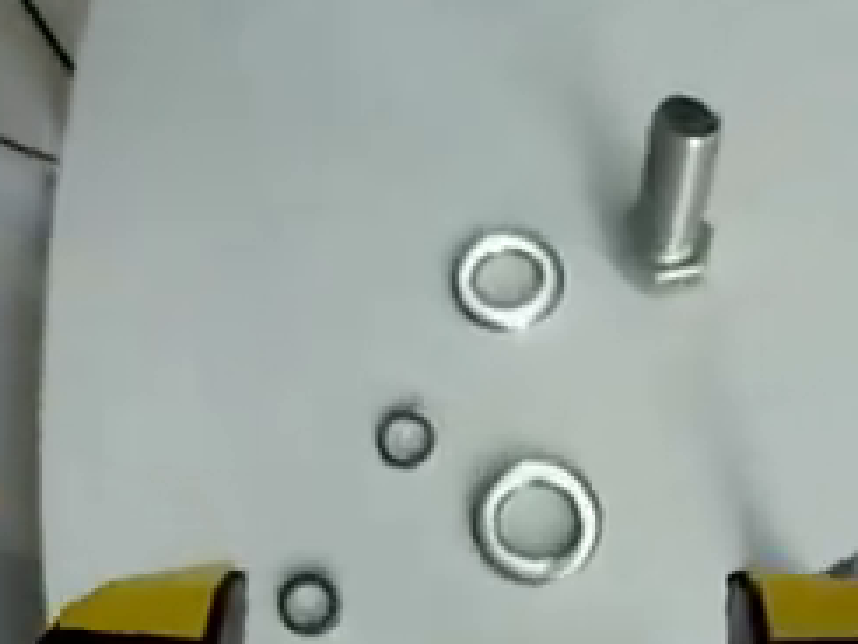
| width (one of the washers) | 3.5cm. |
